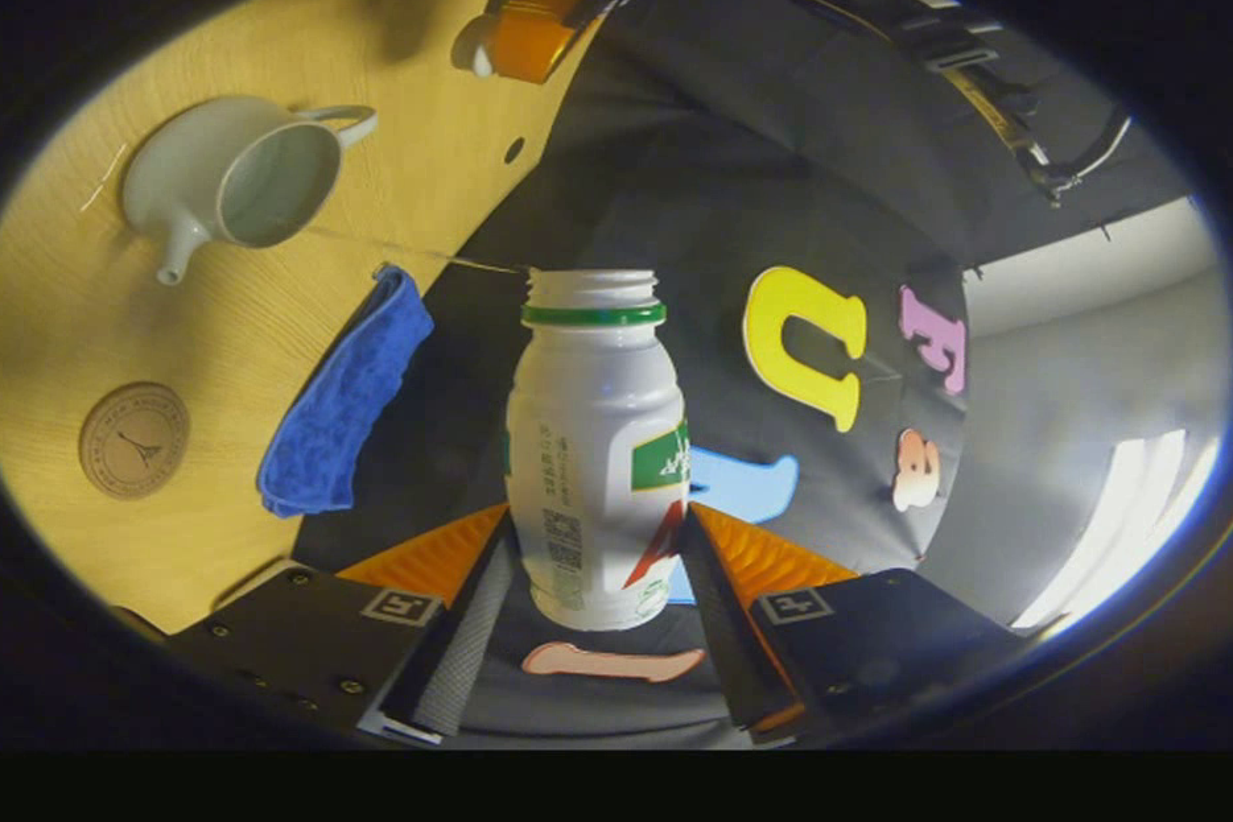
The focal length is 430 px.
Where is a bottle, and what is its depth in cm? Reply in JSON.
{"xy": [597, 424], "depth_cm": 10.5}
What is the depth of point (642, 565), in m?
0.123
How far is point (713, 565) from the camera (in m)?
0.102
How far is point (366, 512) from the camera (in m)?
0.448
